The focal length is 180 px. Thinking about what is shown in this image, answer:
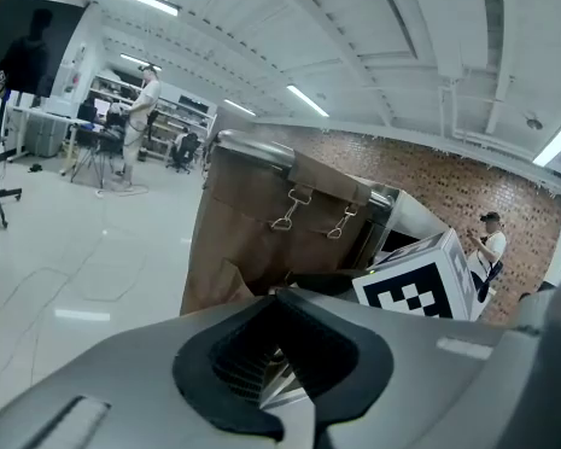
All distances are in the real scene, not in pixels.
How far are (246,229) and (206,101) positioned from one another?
4675mm

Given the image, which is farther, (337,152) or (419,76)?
(337,152)

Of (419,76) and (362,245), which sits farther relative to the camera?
(419,76)

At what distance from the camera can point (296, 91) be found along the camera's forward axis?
2.58m

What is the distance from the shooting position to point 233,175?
0.22m

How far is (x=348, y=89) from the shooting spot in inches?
95.98

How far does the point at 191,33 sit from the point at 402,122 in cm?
412.5

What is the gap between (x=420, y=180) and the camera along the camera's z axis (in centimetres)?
261.0

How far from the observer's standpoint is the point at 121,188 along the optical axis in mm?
1983

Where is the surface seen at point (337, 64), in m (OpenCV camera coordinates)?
(0.862, -2.227, 1.949)

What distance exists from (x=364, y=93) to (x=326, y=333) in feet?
11.15

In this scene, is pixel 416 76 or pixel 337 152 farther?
pixel 337 152

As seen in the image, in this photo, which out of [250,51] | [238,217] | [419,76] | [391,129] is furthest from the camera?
[391,129]

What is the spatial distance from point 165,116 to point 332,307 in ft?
15.73

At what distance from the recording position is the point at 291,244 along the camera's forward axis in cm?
27.0

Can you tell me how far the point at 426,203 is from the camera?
2.55m

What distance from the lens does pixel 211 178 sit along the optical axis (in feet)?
0.79

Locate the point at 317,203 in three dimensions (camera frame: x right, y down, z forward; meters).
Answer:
(0.051, -0.028, 0.243)

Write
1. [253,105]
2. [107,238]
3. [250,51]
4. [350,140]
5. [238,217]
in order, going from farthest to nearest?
[253,105] → [350,140] → [250,51] → [107,238] → [238,217]

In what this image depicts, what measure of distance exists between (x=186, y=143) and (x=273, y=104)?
2.31 m

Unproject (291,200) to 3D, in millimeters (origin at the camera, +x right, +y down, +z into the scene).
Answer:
(14, -29, 222)

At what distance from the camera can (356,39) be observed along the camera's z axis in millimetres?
1363

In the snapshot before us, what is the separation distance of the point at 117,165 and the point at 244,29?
9.836 ft
